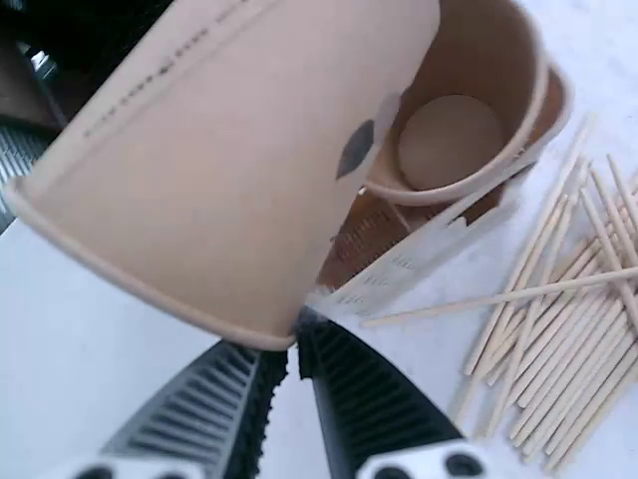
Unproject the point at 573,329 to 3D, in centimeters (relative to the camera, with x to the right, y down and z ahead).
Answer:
(15.6, 5.6, 26.8)

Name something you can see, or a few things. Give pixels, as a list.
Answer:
- tan paper cup [230, 150]
- basket [399, 272]

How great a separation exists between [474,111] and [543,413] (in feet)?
0.611

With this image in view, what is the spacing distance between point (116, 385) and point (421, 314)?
248 millimetres

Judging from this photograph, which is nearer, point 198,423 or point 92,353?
point 198,423

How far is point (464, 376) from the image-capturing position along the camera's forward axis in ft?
0.950

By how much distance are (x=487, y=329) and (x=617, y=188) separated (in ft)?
0.366

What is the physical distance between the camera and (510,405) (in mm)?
276

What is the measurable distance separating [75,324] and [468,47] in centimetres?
35.9

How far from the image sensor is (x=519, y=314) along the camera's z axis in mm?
280

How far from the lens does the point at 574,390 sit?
0.882ft

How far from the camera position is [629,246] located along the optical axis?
10.19 inches

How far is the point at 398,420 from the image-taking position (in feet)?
0.390

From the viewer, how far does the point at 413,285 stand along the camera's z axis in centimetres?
30.0

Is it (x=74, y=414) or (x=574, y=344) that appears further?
(x=74, y=414)

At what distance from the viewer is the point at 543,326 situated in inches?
10.79

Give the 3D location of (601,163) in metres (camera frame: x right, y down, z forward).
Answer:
(0.175, -0.042, 0.272)

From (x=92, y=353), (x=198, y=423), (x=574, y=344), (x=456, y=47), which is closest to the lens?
(x=198, y=423)
